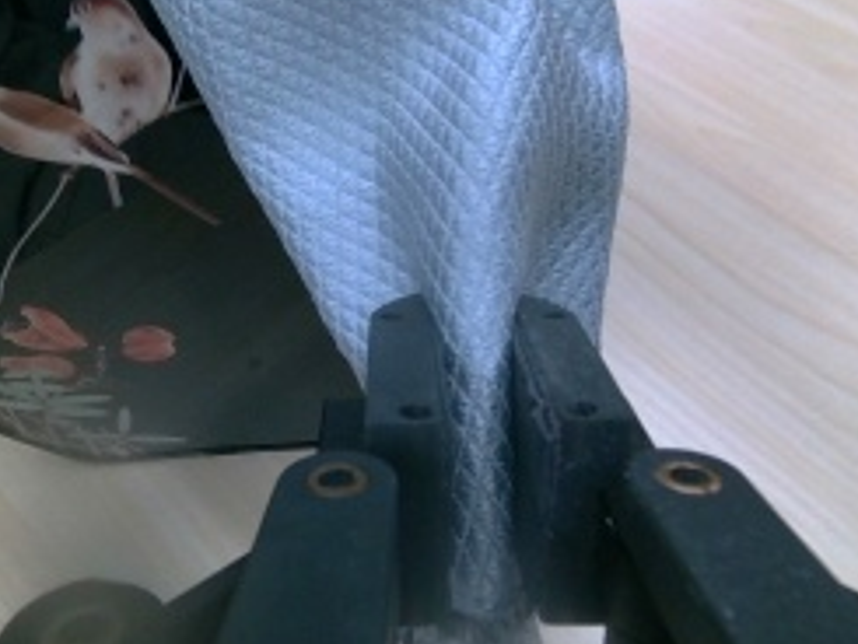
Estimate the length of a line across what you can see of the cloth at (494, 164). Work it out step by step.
True size: about 5.5 cm
Endpoints: (300, 262), (625, 99)
Size in the image = sqrt((625 - 300)^2 + (262 - 99)^2) = 364 px
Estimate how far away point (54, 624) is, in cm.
5.6
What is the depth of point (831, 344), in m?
0.293
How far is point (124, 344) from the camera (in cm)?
22.6
